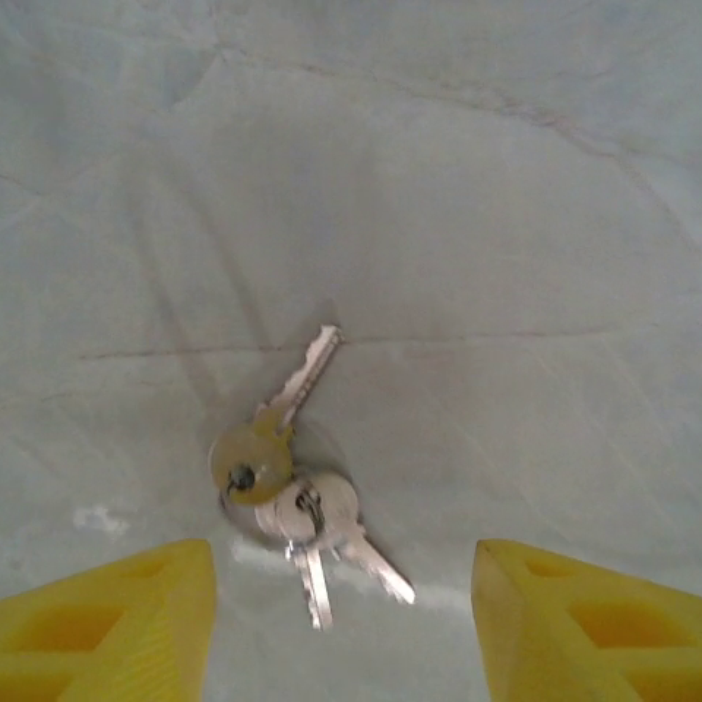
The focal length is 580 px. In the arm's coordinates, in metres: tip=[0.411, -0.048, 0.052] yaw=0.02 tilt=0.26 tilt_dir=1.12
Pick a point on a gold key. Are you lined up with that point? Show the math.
Gold key: pixel (249, 459)
Where the gripper would land: (329, 498)
Gap right in the picture ≈ -0.016 m
Gap up in the picture ≈ 0.011 m
Picture right, in the arm's axes = (cos(yaw), sin(yaw)) = (cos(0.02), sin(0.02)) = (1.000, 0.020)
Picture up, in the arm's axes = (-sin(yaw), cos(yaw)) = (-0.020, 1.000)
Move = gap right · picture right + gap up · picture up = -0.016 · (1.000, 0.020) + 0.011 · (-0.020, 1.000) = (-0.016, 0.011) m
Goal = tip + move = (0.411, -0.048) + (-0.016, 0.011) = (0.395, -0.037) m
Distance to move = √((-0.016)² + 0.011²) = 0.019 m
Lined up (within 0.02 m)? 0.019 < 0.02, so yes
